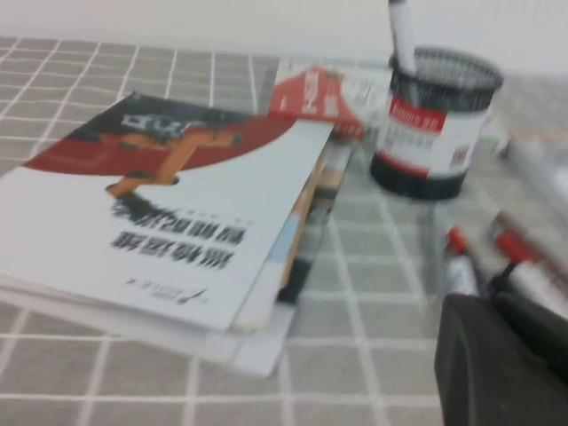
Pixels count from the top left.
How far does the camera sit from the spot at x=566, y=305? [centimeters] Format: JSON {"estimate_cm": 33.9}
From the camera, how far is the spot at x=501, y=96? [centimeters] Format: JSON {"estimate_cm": 70.6}
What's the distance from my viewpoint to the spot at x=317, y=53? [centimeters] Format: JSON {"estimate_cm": 76.2}
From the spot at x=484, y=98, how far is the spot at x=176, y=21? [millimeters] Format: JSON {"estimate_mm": 463}
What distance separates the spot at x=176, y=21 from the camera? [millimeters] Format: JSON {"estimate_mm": 727}
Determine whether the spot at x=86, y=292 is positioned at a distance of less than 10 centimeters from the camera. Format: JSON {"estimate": false}
